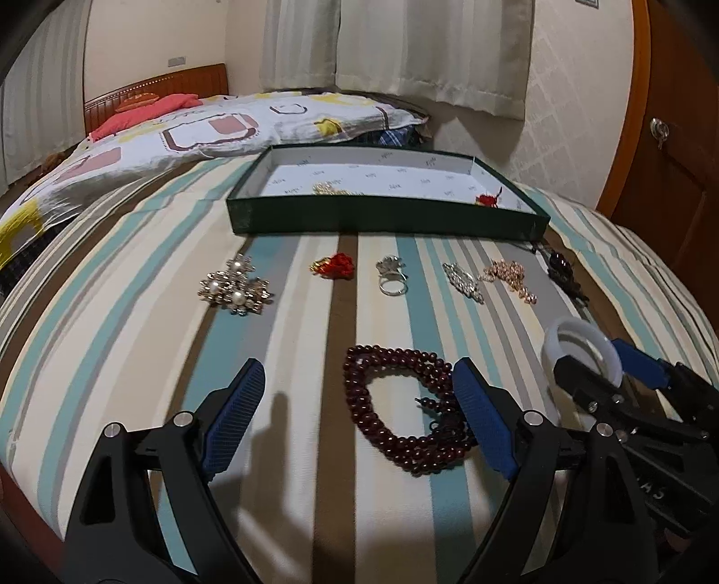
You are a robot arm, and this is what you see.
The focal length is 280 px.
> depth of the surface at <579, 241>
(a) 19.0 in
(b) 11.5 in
(b)
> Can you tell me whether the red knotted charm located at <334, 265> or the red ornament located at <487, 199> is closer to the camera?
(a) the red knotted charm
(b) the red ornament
(a)
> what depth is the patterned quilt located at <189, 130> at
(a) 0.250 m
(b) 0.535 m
(b)
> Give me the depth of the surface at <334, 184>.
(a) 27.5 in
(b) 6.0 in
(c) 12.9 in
(c)
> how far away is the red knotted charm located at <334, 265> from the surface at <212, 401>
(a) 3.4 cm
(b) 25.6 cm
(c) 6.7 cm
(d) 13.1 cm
(d)
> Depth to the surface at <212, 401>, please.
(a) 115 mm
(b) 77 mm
(b)
